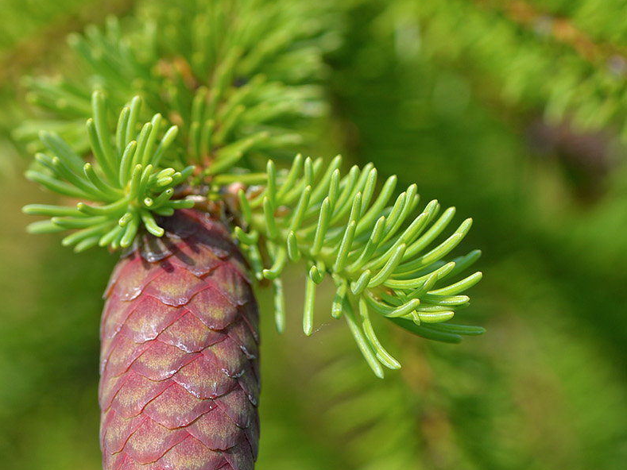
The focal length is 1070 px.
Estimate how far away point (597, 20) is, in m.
0.142
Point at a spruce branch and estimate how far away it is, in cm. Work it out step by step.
Position in the image: (360, 250)
Opposite edges: (240, 190), (480, 330)
Apparent size = √((480 − 240)² + (330 − 190)²) = 278 px
Actual size ≈ 2.8 cm
Depth = focal length × actual size / apparent size = 1070 × 2.8 / 278 = 10.8 cm
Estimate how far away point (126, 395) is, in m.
0.107
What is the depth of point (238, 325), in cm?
11.1
